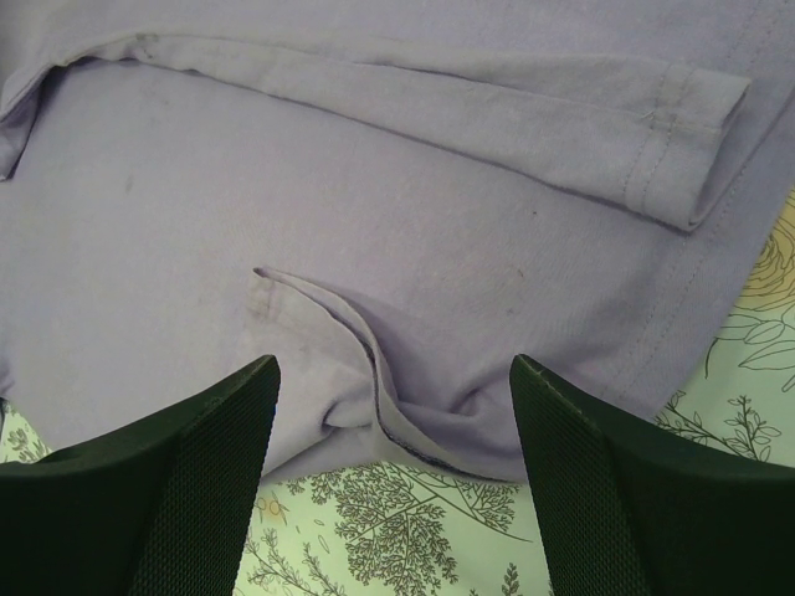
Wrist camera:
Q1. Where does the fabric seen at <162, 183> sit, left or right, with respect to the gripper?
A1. Left

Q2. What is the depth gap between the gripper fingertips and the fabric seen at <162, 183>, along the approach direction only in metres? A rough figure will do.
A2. 0.16 m

